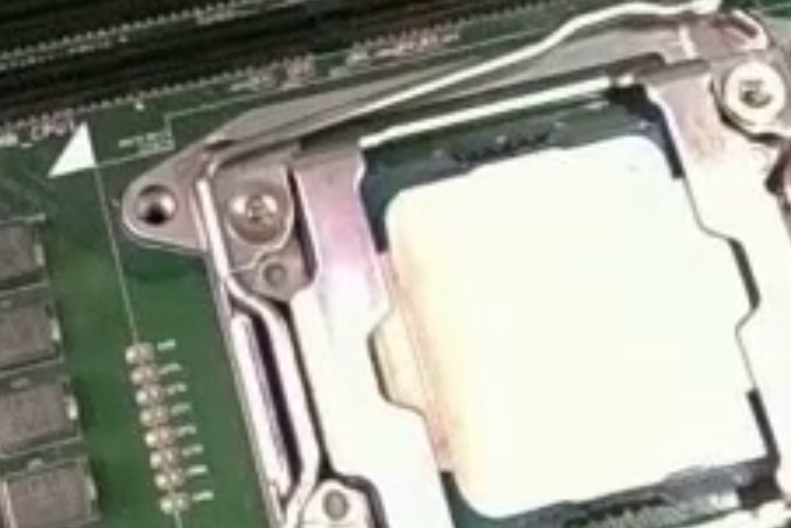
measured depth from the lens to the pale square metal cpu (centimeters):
17.6
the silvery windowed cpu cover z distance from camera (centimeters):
17.8
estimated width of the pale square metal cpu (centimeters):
5.0
